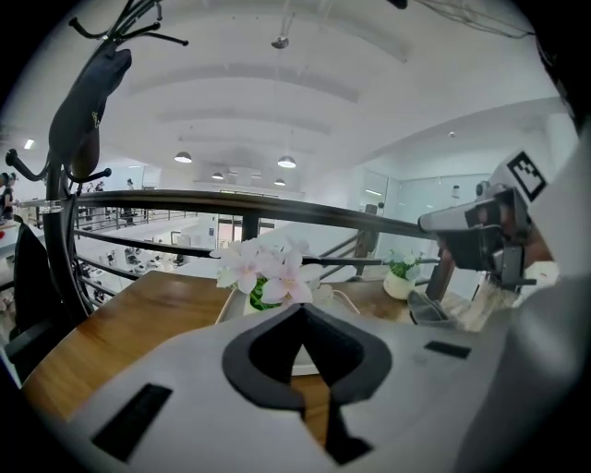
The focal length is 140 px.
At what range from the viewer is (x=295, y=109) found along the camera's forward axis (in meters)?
2.688

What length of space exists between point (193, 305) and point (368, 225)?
27.81 inches

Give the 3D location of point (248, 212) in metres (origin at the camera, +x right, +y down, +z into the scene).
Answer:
(-0.172, -0.084, 0.476)

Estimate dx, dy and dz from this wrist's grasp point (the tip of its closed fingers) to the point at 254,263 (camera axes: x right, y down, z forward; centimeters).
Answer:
(-6.2, -1.8, 6.0)

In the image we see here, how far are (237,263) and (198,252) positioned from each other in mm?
454

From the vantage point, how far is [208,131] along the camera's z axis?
3286 mm

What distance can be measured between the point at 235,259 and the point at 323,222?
42.4 centimetres

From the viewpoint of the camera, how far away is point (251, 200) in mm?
471

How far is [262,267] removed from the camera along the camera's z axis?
0.541 feet

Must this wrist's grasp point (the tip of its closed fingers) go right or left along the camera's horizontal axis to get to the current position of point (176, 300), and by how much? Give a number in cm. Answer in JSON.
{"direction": "left", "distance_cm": 32.1}

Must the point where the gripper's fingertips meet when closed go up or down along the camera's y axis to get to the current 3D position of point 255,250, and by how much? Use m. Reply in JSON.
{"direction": "up", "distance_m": 0.033}

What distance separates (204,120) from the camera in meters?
2.825

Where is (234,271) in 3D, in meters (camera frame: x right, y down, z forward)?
(-0.082, 0.046, 0.169)

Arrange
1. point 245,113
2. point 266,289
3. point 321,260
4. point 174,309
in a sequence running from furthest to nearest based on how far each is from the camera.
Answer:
1. point 245,113
2. point 321,260
3. point 174,309
4. point 266,289

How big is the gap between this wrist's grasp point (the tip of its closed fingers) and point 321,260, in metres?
0.504

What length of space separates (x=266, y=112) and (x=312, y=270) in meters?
4.217

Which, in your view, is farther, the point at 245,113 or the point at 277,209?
the point at 245,113

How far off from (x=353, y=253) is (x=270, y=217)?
2.003 m

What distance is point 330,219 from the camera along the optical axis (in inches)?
21.46

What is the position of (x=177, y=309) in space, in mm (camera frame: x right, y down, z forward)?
(-288, 177, 251)

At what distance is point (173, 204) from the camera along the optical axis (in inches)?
16.41

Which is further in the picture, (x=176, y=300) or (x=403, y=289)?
(x=403, y=289)

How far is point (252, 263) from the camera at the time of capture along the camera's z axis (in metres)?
0.171

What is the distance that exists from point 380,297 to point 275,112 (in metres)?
4.176

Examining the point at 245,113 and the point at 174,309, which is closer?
the point at 174,309

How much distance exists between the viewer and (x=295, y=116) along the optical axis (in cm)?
292.6

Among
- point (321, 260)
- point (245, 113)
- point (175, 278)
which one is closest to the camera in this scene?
point (175, 278)
